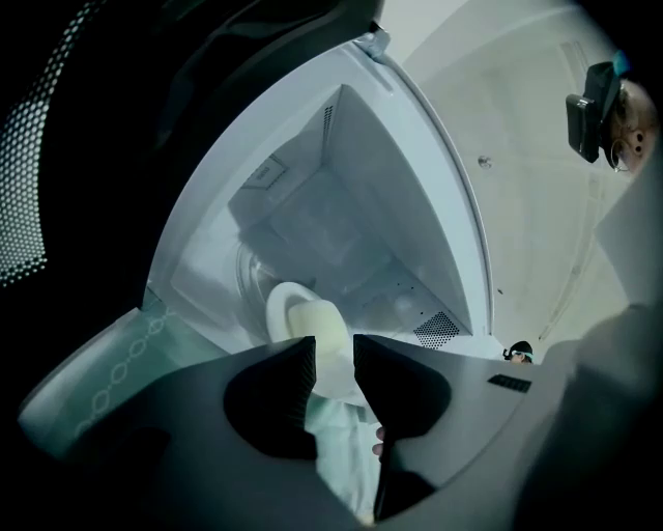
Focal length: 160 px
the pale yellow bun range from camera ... 163 millimetres.
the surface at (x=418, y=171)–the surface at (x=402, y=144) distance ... 17 millimetres.
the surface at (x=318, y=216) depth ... 332 millimetres.
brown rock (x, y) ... Not in frame.
